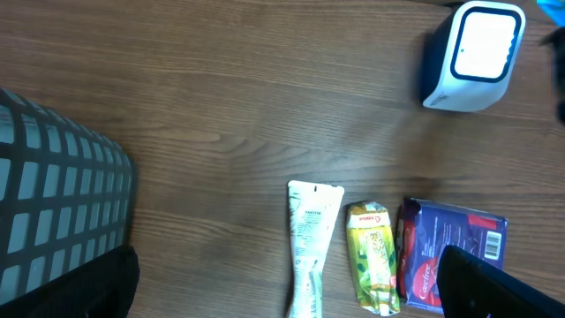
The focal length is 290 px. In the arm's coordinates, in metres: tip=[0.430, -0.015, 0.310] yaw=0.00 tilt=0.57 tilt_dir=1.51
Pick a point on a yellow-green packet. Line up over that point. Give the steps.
Yellow-green packet: pixel (369, 232)
Going straight down, the gripper lands at: (274, 208)
Offset right in the image ≈ 0.121 m
Offset up in the image ≈ -0.027 m
Image right, in the arm's axes = (cos(yaw), sin(yaw)) = (cos(0.00), sin(0.00)) = (1.000, 0.000)
Image up, in the arm's axes = (-sin(yaw), cos(yaw)) = (0.000, 1.000)
Move = offset right * image right + offset up * image up = 0.121 * (1.000, 0.000) + (-0.027) * (0.000, 1.000) = (0.121, -0.027) m
New position = tip + move = (0.430, -0.015) + (0.121, -0.027) = (0.551, -0.042) m
Length of the move = sqrt(0.121^2 + (-0.027)^2) = 0.124 m
Lined up to begin with (within 0.02 m)? 0.124 >= 0.02, so no
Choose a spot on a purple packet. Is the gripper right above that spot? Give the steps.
Purple packet: pixel (438, 225)
Going straight down, the gripper lands at: (274, 208)
Offset right in the image ≈ 0.201 m
Offset up in the image ≈ -0.017 m
Image right, in the arm's axes = (cos(yaw), sin(yaw)) = (cos(0.00), sin(0.00)) = (1.000, 0.000)
Image up, in the arm's axes = (-sin(yaw), cos(yaw)) = (0.000, 1.000)
Move = offset right * image right + offset up * image up = 0.201 * (1.000, 0.000) + (-0.017) * (0.000, 1.000) = (0.201, -0.017) m
New position = tip + move = (0.430, -0.015) + (0.201, -0.017) = (0.631, -0.032) m
Length of the move = sqrt(0.201^2 + (-0.017)^2) = 0.202 m
Lined up (within 0.02 m)? 0.202 >= 0.02, so no
